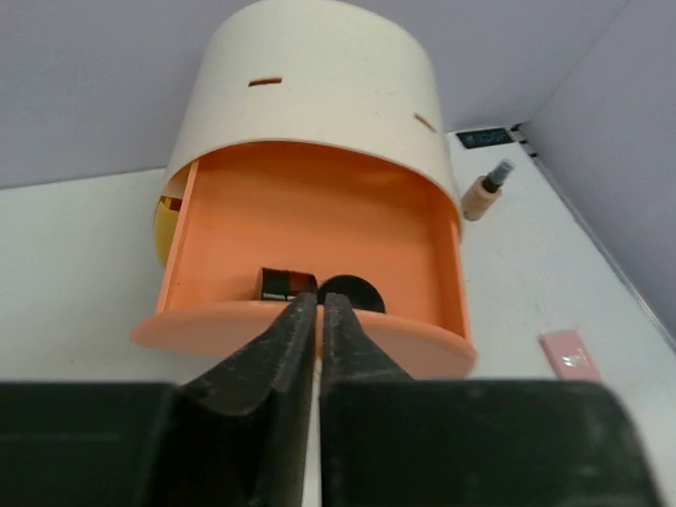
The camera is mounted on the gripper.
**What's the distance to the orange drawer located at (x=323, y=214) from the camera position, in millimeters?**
360mm

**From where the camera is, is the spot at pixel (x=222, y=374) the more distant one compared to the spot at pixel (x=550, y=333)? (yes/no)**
no

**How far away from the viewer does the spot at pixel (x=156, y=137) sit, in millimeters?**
525mm

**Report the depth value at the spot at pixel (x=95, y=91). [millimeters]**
448mm

